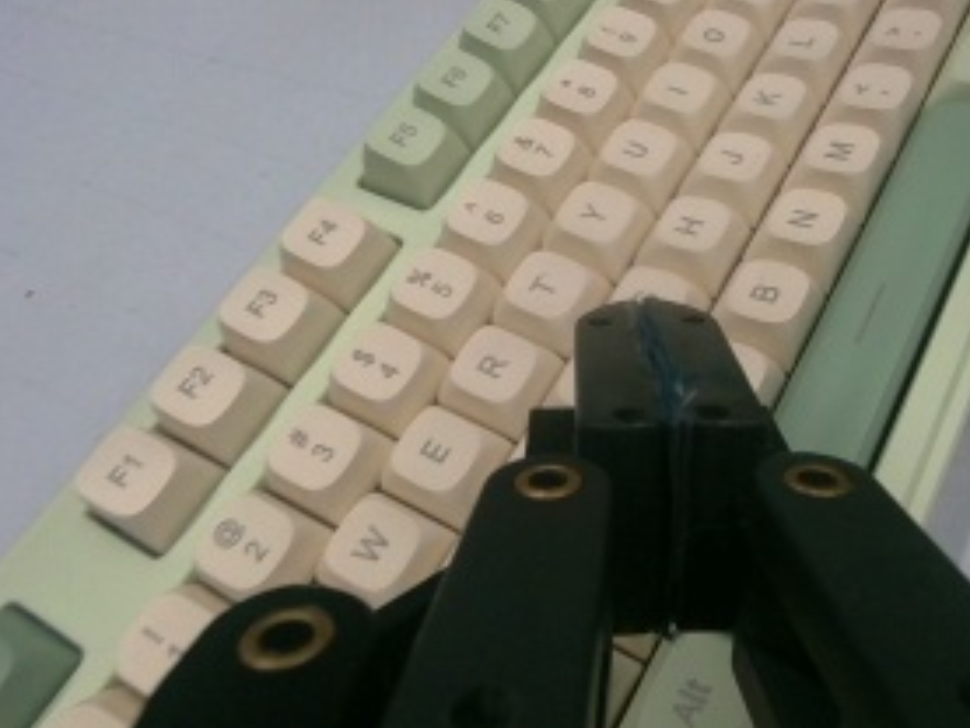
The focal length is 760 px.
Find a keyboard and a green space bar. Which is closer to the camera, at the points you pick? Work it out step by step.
Keyboard: pixel (772, 162), depth ≈ 15.2 cm
Green space bar: pixel (852, 369), depth ≈ 12.8 cm
Comparison: 12.8 < 15.2
Answer: green space bar
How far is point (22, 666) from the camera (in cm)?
11.9
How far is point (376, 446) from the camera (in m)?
0.133
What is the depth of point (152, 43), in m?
0.266
